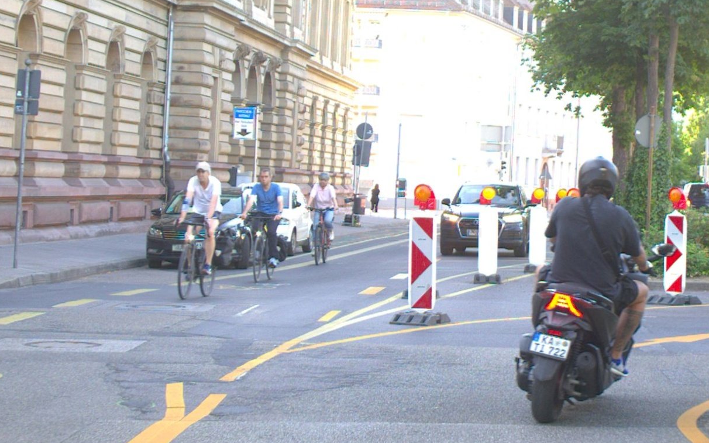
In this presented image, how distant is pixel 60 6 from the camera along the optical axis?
37.8m

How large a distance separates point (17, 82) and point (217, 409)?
75.2 feet

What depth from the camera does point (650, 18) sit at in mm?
36843

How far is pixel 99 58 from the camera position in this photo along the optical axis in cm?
4130

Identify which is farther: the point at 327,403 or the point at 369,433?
the point at 327,403

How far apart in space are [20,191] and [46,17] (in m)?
4.11

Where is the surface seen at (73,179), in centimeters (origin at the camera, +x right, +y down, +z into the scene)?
(-545, -80, 3894)

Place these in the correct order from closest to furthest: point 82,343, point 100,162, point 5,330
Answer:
point 82,343 < point 5,330 < point 100,162

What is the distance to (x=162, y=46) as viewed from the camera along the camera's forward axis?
4660 centimetres

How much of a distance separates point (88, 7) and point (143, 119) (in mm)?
5756

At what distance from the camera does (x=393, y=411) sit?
13292mm

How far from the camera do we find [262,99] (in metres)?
56.8

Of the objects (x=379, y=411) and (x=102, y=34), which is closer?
(x=379, y=411)

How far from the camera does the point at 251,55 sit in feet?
175

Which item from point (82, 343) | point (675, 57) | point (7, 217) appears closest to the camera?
point (82, 343)

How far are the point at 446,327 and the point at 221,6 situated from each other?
28661 millimetres

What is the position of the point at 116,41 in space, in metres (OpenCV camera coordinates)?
(-5.04, -3.78, 42.41)

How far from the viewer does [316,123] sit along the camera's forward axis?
65823 millimetres

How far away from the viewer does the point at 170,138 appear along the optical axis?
158 ft

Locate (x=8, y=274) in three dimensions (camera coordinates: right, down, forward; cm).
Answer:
(-478, 73, 2775)

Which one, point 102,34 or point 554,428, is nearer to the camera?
point 554,428

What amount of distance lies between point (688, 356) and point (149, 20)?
28.8m

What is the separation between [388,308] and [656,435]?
39.7 feet
